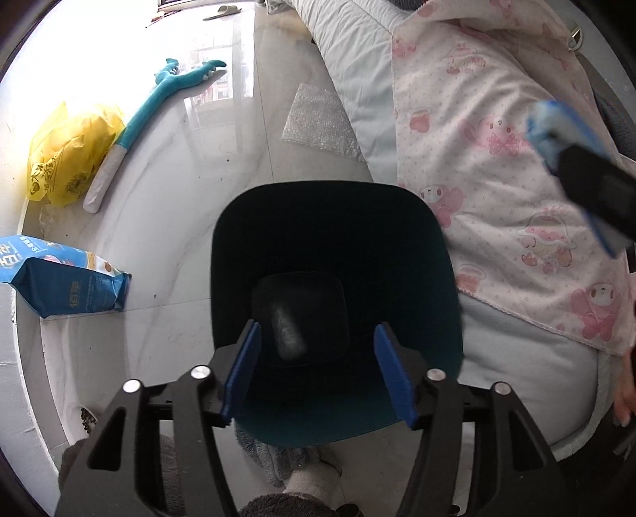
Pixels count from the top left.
(1) Nearer to camera: the point at (257,462), or the point at (205,165)?
A) the point at (205,165)
B) the point at (257,462)
Solution: B
(2) Which sits further from the lens, the point at (497,164) or the point at (401,408)?
A) the point at (401,408)
B) the point at (497,164)
Solution: B
(3) what is distance of the point at (466,389) to the camera
A) 6.5 centimeters
B) 4.1 centimeters
C) 10.3 centimeters
Solution: A
(4) How far does the point at (261,126) lie from the point of view of this shot?
A) 26.1 centimeters
B) 38.1 centimeters
C) 17.8 centimeters
D) 55.7 centimeters
Solution: D
(5) Camera-to-point at (336,153) range?
A) 34.1 centimeters
B) 97.5 centimeters
C) 20.1 centimeters
D) 57.6 centimeters
Solution: D
(6) Calculate the distance from the point at (336,153) to the point at (497,164).
A) 22.7 centimeters
B) 47.0 centimeters
C) 10.9 centimeters
D) 5.3 centimeters
Solution: B
